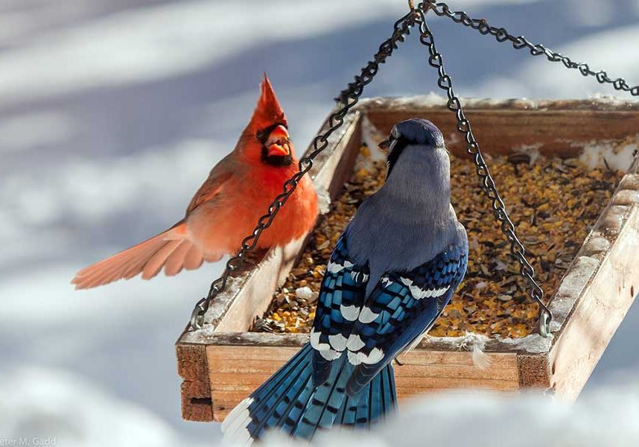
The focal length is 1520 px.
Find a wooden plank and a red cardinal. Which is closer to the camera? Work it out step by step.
Wooden plank: pixel (409, 375), depth ≈ 100.6 cm
Red cardinal: pixel (226, 205), depth ≈ 119.7 cm
Comparison: 100.6 < 119.7
Closer to the camera: wooden plank
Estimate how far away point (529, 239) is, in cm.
121.9
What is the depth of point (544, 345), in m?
0.984
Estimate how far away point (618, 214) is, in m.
1.139
